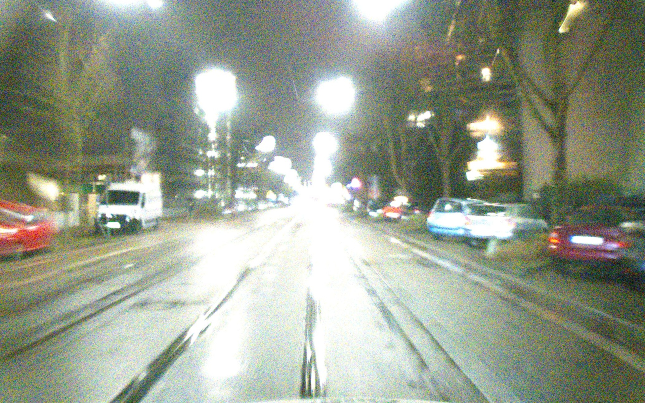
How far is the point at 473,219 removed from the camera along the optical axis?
59.3 ft

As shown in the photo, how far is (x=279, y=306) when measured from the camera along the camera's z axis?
26.2 feet

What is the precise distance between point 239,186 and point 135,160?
78.6 ft

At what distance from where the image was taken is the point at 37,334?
6.41 meters

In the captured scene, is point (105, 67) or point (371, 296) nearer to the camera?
point (371, 296)

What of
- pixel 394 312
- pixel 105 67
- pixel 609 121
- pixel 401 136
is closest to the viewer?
pixel 394 312

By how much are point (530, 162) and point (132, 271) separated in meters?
28.4

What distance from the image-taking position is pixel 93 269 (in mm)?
12530

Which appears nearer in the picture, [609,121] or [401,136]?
[609,121]

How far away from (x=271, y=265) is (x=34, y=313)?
6.12 meters

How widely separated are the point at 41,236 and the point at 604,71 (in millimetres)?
31420

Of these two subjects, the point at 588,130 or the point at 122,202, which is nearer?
the point at 122,202

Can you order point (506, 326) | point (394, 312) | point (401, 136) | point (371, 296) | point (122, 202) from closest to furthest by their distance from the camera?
1. point (506, 326)
2. point (394, 312)
3. point (371, 296)
4. point (122, 202)
5. point (401, 136)

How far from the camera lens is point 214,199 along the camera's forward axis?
5264 cm

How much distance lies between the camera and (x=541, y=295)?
891 cm

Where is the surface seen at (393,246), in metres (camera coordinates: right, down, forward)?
(2.16, 1.52, 17.93)

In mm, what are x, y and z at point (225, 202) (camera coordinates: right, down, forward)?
(-10672, 376, 56443)

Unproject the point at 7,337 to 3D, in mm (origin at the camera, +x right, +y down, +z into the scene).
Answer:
(-3777, 1562, 6401)

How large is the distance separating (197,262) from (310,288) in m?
5.09

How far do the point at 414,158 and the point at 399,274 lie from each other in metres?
32.5

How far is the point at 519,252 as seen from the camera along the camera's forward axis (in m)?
13.5

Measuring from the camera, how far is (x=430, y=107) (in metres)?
28.1

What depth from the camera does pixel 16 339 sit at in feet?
20.6
